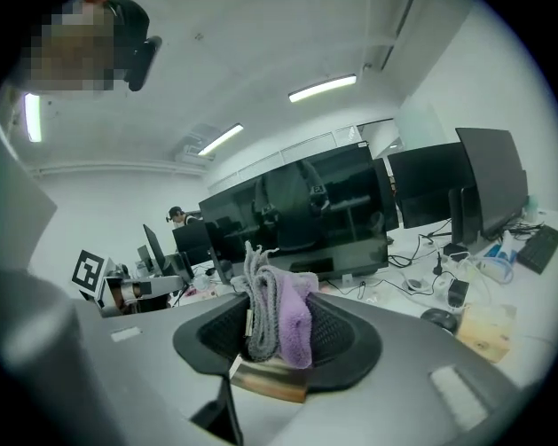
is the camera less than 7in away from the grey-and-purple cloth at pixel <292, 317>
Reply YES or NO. YES
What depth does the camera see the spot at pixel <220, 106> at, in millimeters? It's roughly 2184mm from the lens.
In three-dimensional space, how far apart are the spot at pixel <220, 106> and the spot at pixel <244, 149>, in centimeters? Just about 119.3cm.
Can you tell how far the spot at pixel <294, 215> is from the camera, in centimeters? Somewhere near 39.7cm.
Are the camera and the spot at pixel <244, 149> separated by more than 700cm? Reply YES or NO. NO
